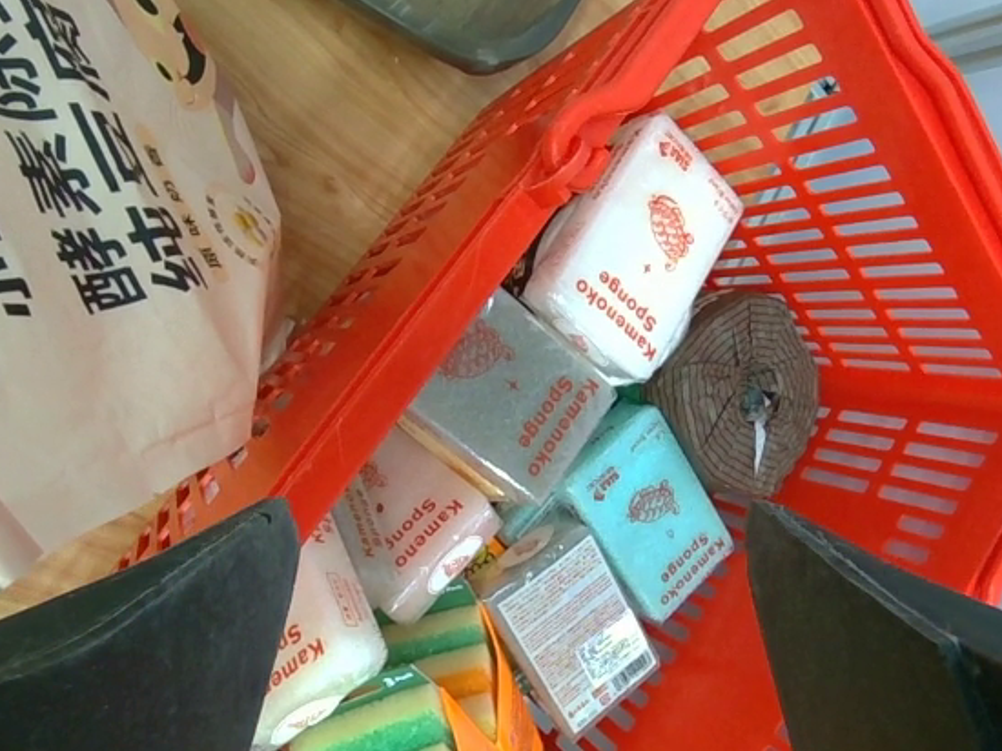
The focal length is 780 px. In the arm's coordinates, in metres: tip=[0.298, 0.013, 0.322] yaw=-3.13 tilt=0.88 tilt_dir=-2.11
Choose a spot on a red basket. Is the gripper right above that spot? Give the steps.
Red basket: pixel (804, 81)
Going straight down, the gripper lands at: (357, 449)
Error right in the picture ≈ 0.212 m
Error up in the picture ≈ 0.130 m
Picture right, in the arm's axes = (cos(yaw), sin(yaw)) = (cos(-3.13), sin(-3.13)) = (-1.000, -0.012)
Picture up, in the arm's axes = (-sin(yaw), cos(yaw)) = (0.012, -1.000)
Move = error right · picture right + error up · picture up = 0.212 · (-1.000, -0.012) + 0.130 · (0.012, -1.000) = (-0.210, -0.133) m
Goal = tip + move = (0.298, 0.013) + (-0.210, -0.133) = (0.088, -0.120) m
Length of the move = √((-0.210)² + (-0.133)²) = 0.249 m
Lined up (within 0.02 m)? 0.249 ≥ 0.02, so no
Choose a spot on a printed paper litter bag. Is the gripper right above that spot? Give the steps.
Printed paper litter bag: pixel (20, 221)
Going straight down, the gripper lands at: (357, 449)
Error right in the picture ≈ -0.073 m
Error up in the picture ≈ 0.060 m
Picture right, in the arm's axes = (cos(yaw), sin(yaw)) = (cos(-3.13), sin(-3.13)) = (-1.000, -0.012)
Picture up, in the arm's axes = (-sin(yaw), cos(yaw)) = (0.012, -1.000)
Move = error right · picture right + error up · picture up = -0.073 · (-1.000, -0.012) + 0.060 · (0.012, -1.000) = (0.074, -0.059) m
Goal = tip + move = (0.298, 0.013) + (0.074, -0.059) = (0.372, -0.046) m
Length of the move = √(0.074² + (-0.059)²) = 0.095 m
Lined up (within 0.02 m)? 0.095 ≥ 0.02, so no
